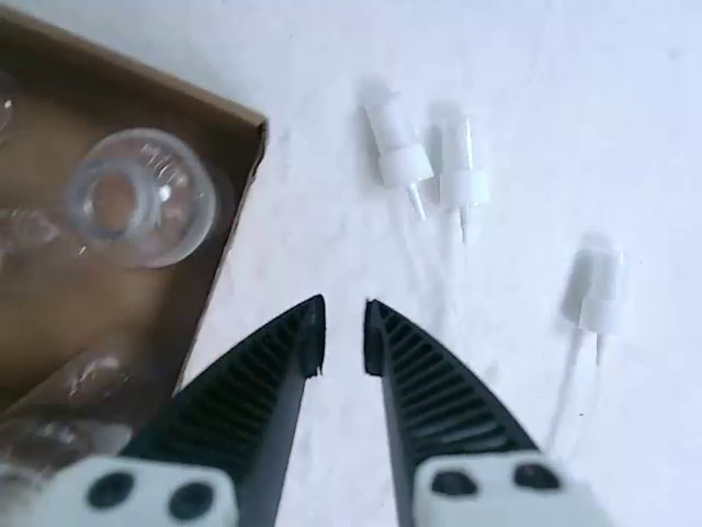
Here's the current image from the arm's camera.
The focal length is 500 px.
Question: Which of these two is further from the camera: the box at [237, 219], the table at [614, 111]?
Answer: The table.

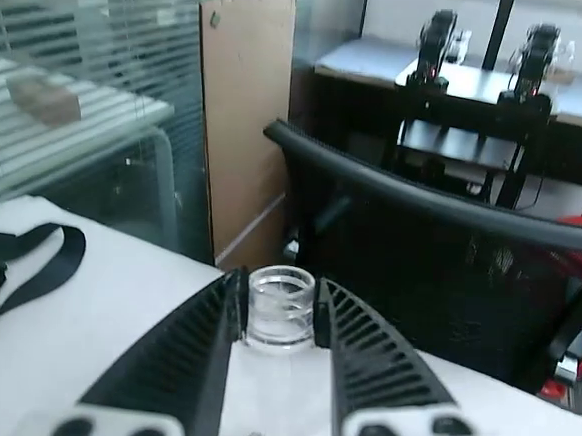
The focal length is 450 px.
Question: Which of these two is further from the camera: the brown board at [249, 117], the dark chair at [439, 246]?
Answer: The brown board.

